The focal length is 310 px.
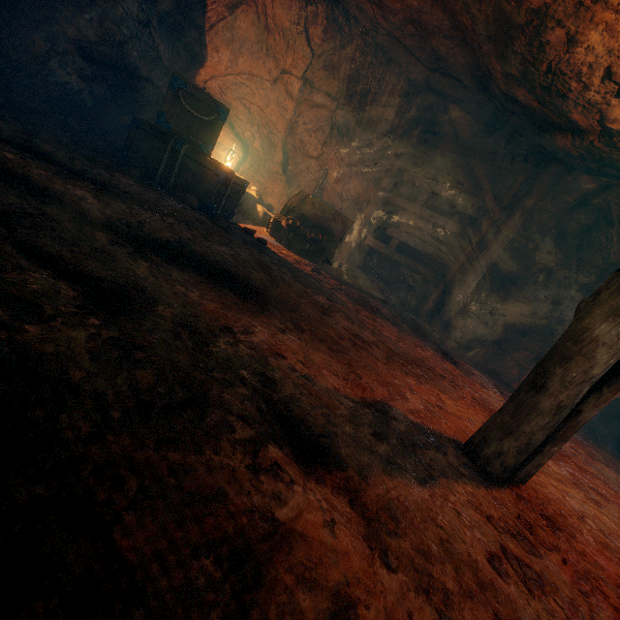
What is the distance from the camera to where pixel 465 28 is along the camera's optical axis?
5.16 m

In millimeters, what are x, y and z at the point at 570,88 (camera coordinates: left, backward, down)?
(-3789, -4516, -3224)

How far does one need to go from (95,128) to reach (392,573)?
27.4 ft

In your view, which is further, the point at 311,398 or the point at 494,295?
the point at 494,295

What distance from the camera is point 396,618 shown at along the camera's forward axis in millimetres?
927

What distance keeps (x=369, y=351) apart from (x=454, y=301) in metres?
5.01

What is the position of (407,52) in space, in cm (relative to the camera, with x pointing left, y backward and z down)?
(-228, -726, -602)

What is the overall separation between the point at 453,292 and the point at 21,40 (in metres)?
9.62

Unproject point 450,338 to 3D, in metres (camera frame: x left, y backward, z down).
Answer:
(-3.48, -7.65, 0.71)

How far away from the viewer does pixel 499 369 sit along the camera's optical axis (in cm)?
652

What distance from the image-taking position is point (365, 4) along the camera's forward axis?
21.7ft

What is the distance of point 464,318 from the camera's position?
779 centimetres

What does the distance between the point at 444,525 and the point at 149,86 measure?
9085mm

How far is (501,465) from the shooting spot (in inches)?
86.7

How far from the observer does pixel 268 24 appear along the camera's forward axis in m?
7.52

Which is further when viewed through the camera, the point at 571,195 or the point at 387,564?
the point at 571,195

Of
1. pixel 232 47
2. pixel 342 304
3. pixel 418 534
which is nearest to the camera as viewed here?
pixel 418 534

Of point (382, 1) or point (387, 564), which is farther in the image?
point (382, 1)

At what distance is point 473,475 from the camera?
2145 mm

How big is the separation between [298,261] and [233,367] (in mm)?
4677

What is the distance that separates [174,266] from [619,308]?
10.4ft

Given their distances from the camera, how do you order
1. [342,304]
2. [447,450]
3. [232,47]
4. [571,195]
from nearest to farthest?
[447,450] → [342,304] → [571,195] → [232,47]

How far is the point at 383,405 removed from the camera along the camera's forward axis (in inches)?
94.0
